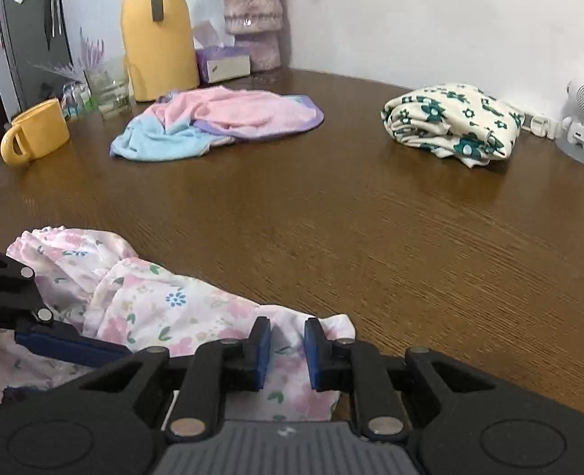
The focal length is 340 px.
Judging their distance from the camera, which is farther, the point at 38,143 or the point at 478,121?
the point at 38,143

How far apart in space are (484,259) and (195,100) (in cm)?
41.8

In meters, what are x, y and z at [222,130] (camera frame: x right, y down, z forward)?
(-0.081, -0.126, 0.376)

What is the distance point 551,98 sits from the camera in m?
0.39

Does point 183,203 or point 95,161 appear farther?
point 95,161

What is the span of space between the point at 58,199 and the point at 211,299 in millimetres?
289

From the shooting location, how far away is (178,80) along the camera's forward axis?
584 millimetres

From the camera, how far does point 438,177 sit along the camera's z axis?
0.982 feet

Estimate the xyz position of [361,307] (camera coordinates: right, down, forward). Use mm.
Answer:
(40, 40, 190)

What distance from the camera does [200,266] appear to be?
0.728 ft

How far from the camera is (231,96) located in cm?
44.8

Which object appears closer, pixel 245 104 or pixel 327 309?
pixel 327 309

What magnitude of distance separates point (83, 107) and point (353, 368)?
2016 millimetres

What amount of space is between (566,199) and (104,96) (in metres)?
0.72

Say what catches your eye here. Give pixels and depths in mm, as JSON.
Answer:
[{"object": "yellow jug", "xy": [158, 31], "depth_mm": 506}, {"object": "pink floral garment", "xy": [162, 302], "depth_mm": 160}, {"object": "yellow mug", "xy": [35, 130], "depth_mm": 415}]

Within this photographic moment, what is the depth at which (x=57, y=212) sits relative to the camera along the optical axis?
0.977ft

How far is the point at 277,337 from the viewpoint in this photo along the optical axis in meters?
0.13

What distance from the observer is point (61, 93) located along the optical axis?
206.0 centimetres
